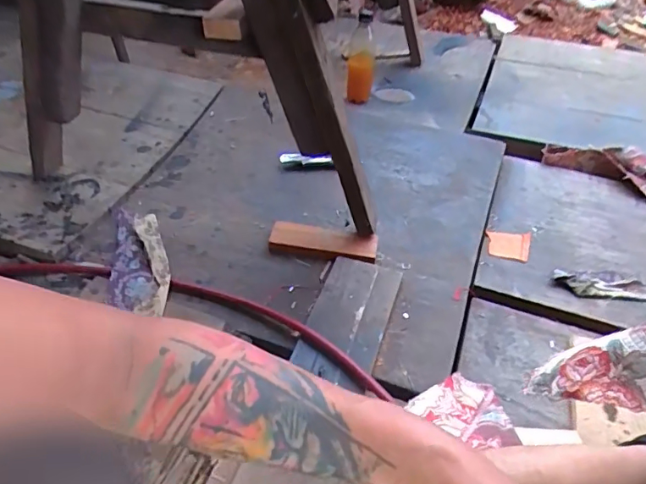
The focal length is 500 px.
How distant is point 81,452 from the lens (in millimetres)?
550

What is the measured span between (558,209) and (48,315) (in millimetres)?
873

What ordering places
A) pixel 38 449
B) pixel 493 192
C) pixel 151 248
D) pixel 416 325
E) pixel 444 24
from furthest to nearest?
1. pixel 444 24
2. pixel 493 192
3. pixel 151 248
4. pixel 416 325
5. pixel 38 449

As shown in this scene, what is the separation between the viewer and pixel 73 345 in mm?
284

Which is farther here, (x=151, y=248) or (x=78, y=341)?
(x=151, y=248)

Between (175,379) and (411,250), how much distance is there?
0.590 metres

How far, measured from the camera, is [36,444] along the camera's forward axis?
0.542m

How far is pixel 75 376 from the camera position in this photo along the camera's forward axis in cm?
28.3

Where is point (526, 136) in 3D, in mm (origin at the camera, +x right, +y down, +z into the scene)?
(436, -226, 1075)

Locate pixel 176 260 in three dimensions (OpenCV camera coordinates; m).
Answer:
(-0.232, 0.029, 0.793)

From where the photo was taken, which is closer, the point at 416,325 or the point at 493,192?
the point at 416,325

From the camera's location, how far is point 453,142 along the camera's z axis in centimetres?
96.7

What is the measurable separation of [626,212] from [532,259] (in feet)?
0.771

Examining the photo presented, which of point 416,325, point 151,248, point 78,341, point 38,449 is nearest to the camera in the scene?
point 78,341

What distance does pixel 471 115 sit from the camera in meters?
1.131

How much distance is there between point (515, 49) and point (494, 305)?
912 millimetres

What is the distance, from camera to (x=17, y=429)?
0.552 meters

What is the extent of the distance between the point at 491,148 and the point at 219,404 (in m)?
0.825

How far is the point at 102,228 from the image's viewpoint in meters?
0.849

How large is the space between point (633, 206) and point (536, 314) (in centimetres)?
36.1

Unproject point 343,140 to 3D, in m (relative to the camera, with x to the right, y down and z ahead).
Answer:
(0.031, -0.155, 0.766)

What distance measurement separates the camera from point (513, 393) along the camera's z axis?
665 mm

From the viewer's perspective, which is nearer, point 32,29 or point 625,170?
point 32,29
